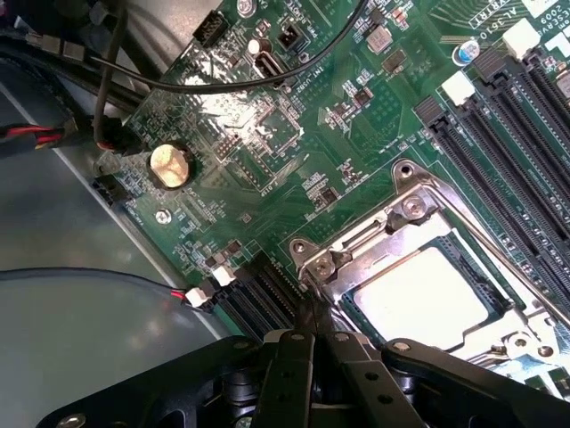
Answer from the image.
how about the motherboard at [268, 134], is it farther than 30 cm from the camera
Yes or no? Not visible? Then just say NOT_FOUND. No.
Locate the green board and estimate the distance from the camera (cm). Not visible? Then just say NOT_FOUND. [268, 152], 15.1 cm
